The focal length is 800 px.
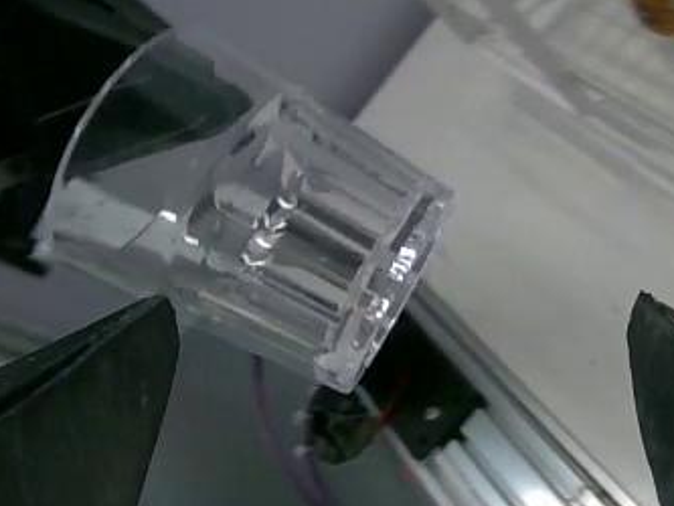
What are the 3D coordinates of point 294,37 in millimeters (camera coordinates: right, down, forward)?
(-42, -219, 809)

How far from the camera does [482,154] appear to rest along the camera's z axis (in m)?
0.691

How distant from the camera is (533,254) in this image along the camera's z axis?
1.996 feet

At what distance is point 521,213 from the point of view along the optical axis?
63.4cm

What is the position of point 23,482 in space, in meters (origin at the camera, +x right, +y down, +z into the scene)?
(-0.037, 0.028, 0.101)

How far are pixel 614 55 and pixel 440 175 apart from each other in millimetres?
185

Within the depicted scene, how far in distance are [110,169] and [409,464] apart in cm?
45.3

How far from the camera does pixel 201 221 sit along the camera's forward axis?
20.8cm

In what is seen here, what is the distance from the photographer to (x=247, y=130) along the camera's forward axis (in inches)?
8.37

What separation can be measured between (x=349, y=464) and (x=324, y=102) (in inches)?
15.61

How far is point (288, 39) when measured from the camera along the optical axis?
809mm

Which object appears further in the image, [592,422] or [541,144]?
[541,144]

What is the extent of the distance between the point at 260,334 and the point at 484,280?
43.7 cm

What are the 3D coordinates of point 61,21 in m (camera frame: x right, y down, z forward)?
(-0.093, -0.079, 0.277)

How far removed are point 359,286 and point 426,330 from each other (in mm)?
442

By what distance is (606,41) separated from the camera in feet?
2.109

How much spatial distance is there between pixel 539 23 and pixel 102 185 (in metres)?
0.589

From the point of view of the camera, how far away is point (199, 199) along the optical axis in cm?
20.8

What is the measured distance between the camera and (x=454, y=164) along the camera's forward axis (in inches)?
28.01

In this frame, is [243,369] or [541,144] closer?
[541,144]

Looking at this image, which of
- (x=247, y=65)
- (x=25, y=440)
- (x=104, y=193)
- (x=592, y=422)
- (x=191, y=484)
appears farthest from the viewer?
(x=191, y=484)

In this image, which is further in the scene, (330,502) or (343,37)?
(343,37)

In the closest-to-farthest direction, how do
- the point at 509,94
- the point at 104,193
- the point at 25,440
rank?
the point at 25,440 < the point at 104,193 < the point at 509,94
